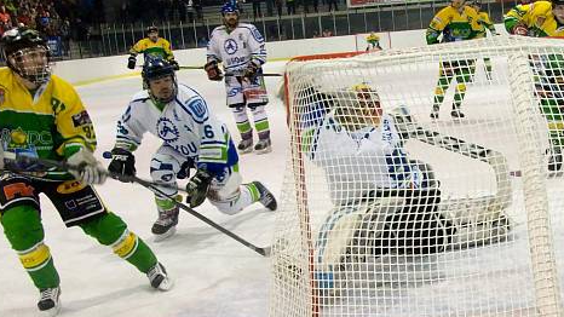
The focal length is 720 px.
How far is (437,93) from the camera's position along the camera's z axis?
199 cm

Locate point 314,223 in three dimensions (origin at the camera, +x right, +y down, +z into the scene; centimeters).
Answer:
(9, 19, 213)

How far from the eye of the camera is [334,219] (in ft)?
6.91

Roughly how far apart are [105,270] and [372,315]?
1363mm

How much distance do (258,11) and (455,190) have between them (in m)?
14.6

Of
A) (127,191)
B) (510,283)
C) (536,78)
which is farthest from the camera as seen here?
(127,191)

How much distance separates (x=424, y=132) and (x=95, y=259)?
1.65 meters

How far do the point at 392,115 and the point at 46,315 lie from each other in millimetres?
1366

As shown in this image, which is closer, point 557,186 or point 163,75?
point 557,186

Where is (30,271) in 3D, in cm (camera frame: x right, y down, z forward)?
(-86, 39, 251)

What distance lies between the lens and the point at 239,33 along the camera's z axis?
580cm

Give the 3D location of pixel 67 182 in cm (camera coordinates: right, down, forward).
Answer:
(-74, 8, 250)

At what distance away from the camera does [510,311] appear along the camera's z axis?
6.55 feet

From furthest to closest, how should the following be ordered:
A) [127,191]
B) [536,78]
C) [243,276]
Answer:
[127,191] > [243,276] > [536,78]

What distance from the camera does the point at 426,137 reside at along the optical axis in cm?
228

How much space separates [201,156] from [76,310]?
2.62ft

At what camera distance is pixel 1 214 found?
2.43 m

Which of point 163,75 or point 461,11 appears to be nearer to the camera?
point 163,75

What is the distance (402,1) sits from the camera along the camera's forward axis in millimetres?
16988

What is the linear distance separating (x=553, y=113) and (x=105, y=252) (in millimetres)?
2014

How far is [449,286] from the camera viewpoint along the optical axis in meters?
2.28

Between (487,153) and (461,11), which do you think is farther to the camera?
(461,11)

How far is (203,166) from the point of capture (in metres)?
2.99
